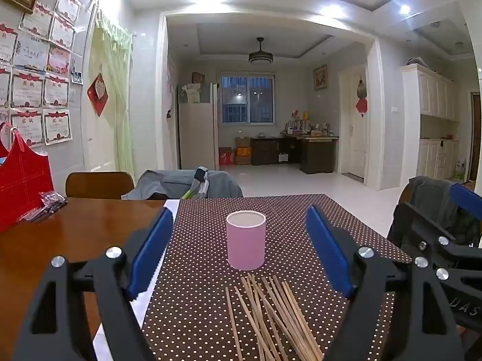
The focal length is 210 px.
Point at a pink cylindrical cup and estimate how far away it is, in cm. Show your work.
Position in the image: (246, 240)
Edge pixels: (226, 240), (265, 240)
Size in pixels = 265 − 226 = 39 px
Real size ≈ 7.7 cm
Depth = focal length × real size / size in pixels = 210 × 7.7 / 39 = 41.5 cm
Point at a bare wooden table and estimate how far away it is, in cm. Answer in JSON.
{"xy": [64, 233], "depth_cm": 44.4}
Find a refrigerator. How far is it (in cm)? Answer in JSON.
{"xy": [199, 130], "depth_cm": 373.2}
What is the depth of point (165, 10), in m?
2.06
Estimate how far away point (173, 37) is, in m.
2.99
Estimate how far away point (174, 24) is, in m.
2.32
